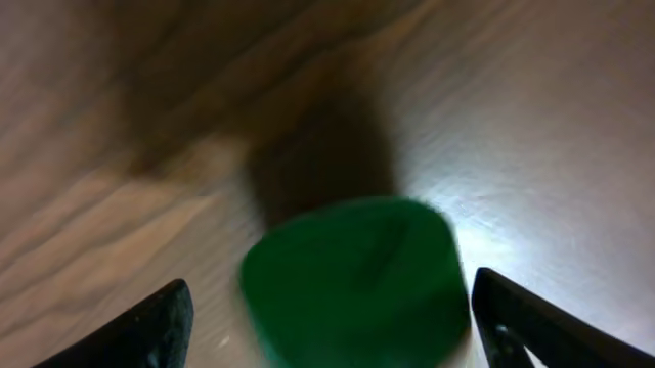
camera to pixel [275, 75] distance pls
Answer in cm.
About 11.7cm
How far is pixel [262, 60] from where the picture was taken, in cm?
About 11.6cm
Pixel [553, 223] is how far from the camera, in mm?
About 134mm
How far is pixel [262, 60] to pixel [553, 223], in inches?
About 5.1in
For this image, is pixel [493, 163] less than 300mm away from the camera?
Yes
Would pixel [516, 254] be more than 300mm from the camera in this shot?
No
